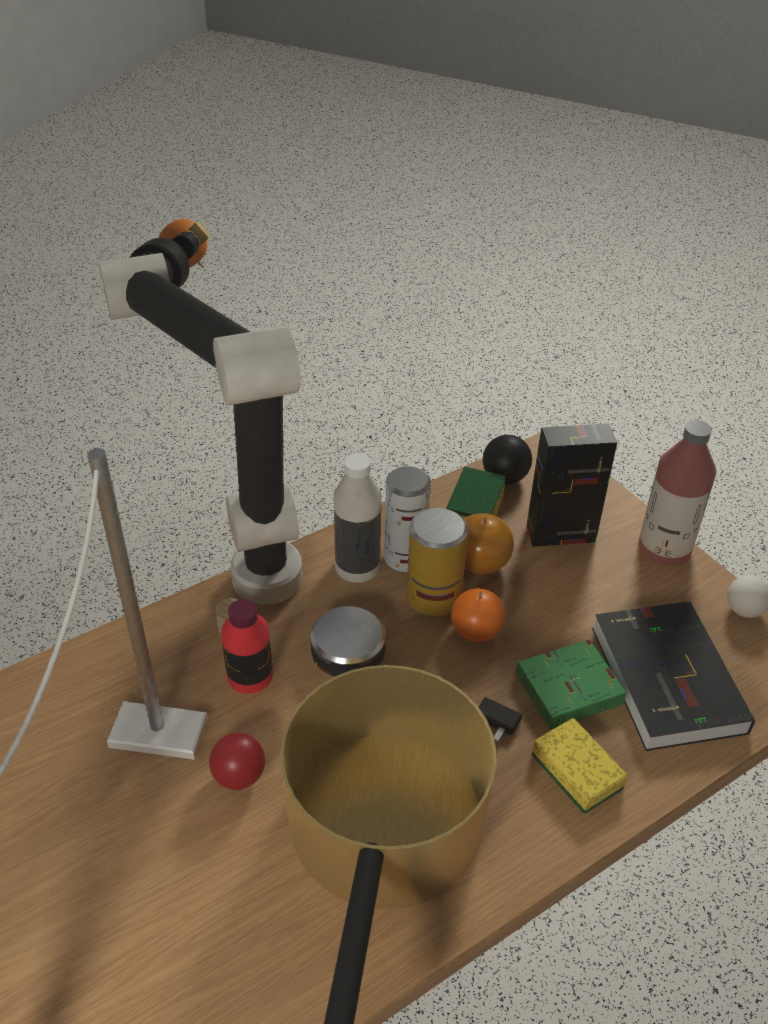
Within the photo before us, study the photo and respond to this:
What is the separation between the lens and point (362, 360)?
2864mm

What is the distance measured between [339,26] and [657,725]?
4.091 m

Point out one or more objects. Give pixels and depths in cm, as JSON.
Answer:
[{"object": "bottle", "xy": [357, 521], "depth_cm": 120.8}, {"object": "book", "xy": [671, 676], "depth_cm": 114.8}]

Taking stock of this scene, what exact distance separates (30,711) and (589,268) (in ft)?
9.121

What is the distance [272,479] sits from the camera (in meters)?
1.119

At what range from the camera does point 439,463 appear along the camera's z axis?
2.551 metres

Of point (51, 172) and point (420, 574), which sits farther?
point (51, 172)

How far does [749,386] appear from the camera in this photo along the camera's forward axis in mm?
2804

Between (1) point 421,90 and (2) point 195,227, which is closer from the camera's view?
(2) point 195,227

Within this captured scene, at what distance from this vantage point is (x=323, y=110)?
161.46 inches

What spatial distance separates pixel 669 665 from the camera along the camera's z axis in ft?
3.805

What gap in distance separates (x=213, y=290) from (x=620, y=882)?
2.076m

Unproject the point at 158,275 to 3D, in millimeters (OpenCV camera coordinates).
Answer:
(-250, -262, 1157)

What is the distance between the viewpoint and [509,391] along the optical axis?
2.770 meters

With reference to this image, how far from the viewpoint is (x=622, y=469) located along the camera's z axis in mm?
2545

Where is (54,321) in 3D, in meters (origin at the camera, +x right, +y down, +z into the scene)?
(-0.940, -0.544, 2.980)

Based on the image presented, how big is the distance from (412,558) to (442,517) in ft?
0.190

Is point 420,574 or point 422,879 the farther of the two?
point 420,574
